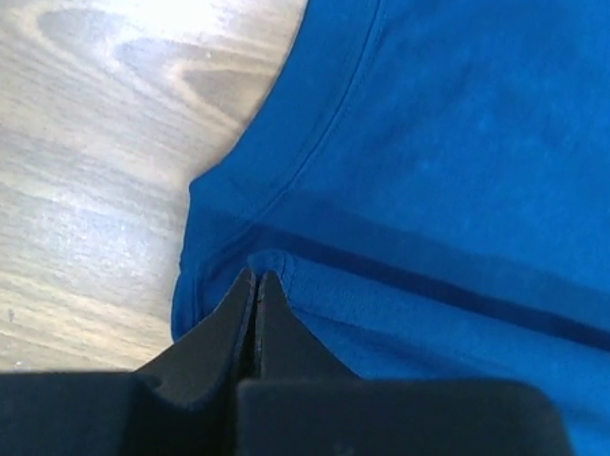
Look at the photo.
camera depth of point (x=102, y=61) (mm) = 173
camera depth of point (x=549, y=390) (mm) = 222
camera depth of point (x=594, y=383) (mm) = 225
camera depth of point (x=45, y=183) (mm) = 182
